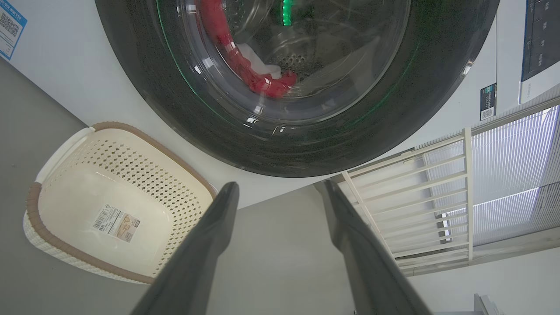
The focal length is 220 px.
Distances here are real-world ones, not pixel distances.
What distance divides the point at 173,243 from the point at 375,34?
57.6 centimetres

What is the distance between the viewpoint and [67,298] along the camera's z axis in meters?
0.318

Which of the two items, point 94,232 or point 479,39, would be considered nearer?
point 479,39

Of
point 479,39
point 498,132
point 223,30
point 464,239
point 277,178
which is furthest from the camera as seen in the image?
point 464,239

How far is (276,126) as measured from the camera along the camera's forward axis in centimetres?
39.3

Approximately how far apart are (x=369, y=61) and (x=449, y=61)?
0.112m

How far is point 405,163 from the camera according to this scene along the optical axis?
4.892 feet

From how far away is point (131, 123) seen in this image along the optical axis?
0.409 m

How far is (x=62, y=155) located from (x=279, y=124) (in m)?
0.323

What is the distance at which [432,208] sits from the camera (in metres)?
1.728

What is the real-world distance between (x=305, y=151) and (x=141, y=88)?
0.951ft

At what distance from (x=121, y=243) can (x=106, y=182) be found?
128 mm

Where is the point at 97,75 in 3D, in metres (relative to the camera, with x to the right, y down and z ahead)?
(-0.313, -0.133, 0.348)

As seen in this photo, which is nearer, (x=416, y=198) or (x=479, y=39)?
(x=479, y=39)

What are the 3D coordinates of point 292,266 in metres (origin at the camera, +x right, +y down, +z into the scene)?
(0.051, 0.496, 0.927)

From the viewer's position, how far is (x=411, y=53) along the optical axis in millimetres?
297

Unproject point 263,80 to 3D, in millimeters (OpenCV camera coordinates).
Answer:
(-35, -147, 430)

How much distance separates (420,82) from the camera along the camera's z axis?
30.3 centimetres

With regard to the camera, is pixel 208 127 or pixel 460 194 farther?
pixel 460 194

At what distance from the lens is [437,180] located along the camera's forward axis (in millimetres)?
1531

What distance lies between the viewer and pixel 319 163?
39.2cm

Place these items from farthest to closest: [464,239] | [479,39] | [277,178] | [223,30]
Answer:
[464,239] → [277,178] → [223,30] → [479,39]

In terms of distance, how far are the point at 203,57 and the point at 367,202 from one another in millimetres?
1746
